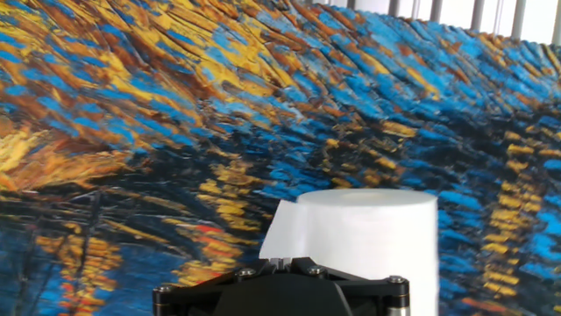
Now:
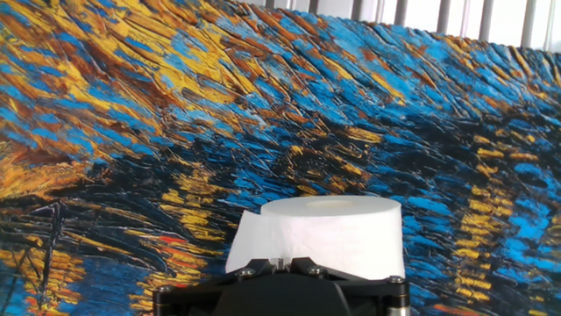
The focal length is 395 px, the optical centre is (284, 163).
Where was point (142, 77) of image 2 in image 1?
[184, 69]
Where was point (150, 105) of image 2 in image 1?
[191, 97]
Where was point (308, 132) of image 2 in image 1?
[345, 125]
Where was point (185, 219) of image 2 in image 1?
[221, 208]
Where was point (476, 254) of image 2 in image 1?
[504, 249]
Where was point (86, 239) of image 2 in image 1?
[124, 227]
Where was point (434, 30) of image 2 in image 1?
[468, 27]
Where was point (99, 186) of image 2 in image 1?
[139, 175]
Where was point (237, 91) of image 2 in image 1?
[276, 84]
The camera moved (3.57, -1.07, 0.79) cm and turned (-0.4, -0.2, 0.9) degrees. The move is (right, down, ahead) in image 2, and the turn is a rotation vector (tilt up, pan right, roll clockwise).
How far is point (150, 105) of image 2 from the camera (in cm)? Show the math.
Same point in image 1: (191, 97)
Lens distortion: small
Corrected for the turn = (191, 97) rotated by (0.4, 0.2, -0.9) degrees = (191, 96)
Shift in x = 191 - 150 = 41 px
Pixels from centre = 191 - 284 = -93 px
Depth = (focal length · move right - pixels from centre · move ahead) / shift = (395 · 3.57 - (-93) · 0.79) / 41 = (1410.15 - (-73.47)) / 41 = 1483.62 / 41 = 36.2 cm
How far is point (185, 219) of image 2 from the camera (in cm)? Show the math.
Same point in image 1: (221, 208)
Lens distortion: small
Corrected for the turn = (221, 208) rotated by (0.4, 0.2, -0.9) degrees = (223, 206)
Shift in x = 223 - 185 = 38 px
Pixels from centre = 223 - 284 = -61 px
Depth = (focal length · move right - pixels from centre · move ahead) / shift = (395 · 3.57 - (-61) · 0.79) / 38 = (1410.15 - (-48.19)) / 38 = 1458.34 / 38 = 38.4 cm
